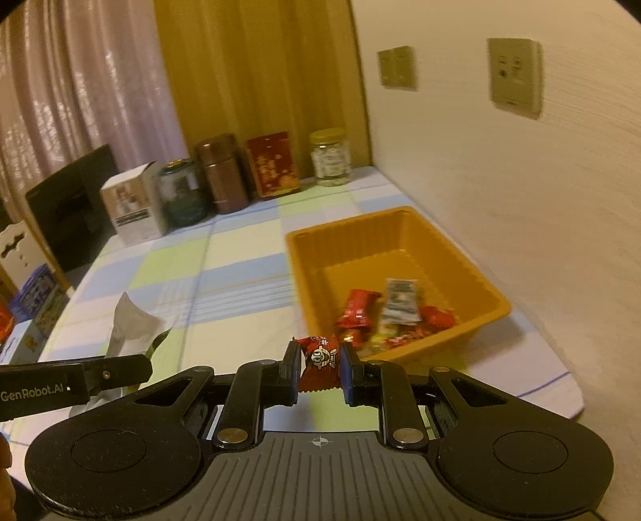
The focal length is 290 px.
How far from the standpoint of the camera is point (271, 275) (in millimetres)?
495

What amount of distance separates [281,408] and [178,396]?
0.25 m

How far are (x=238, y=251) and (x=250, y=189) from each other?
0.26 meters

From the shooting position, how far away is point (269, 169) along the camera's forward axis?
70.1 cm

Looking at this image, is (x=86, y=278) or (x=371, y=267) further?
(x=86, y=278)

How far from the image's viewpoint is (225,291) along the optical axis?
486 millimetres

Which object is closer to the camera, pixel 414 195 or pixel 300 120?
pixel 414 195

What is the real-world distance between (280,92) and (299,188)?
0.27m

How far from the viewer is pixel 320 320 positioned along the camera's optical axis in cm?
34.9

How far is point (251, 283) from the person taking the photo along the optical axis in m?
0.49

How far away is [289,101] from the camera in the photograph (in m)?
0.69

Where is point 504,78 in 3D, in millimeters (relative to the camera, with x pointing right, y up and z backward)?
(212, 228, -236)

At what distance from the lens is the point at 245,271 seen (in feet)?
1.70

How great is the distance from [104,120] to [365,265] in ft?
5.66

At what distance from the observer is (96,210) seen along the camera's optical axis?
78.8 centimetres

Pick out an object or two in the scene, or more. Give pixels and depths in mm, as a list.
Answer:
- orange tray [448, 244]: 372 mm
- small red candy packet [320, 362]: 130 mm

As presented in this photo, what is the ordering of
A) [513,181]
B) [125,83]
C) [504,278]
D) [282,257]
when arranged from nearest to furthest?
[513,181]
[504,278]
[282,257]
[125,83]

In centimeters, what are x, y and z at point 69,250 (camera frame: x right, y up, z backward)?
(-94.6, 10.5, -84.1)
